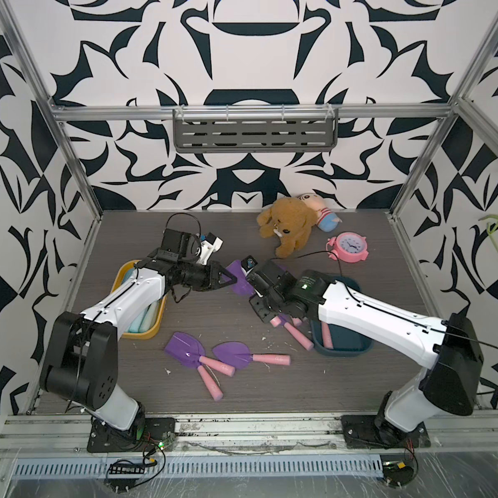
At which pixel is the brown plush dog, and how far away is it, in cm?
(290, 220), 97.0 cm
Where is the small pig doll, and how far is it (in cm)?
(328, 220), 111.9 cm
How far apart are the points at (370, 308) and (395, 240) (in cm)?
76.6
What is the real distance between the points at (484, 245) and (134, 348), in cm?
100.3
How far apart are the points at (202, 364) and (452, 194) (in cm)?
90.5
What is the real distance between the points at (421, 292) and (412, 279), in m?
0.049
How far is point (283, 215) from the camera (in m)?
0.971
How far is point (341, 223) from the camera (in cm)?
115.4
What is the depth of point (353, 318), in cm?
50.1
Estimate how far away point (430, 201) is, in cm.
107.9
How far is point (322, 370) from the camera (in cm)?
85.6
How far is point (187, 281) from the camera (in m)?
0.749
